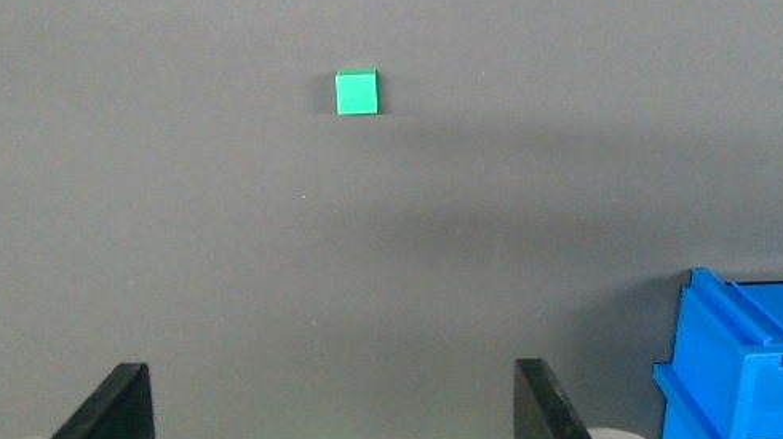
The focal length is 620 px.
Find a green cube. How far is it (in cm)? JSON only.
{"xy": [357, 85], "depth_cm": 55.8}
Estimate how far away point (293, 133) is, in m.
0.60
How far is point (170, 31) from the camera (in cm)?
57.2
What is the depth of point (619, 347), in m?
0.67
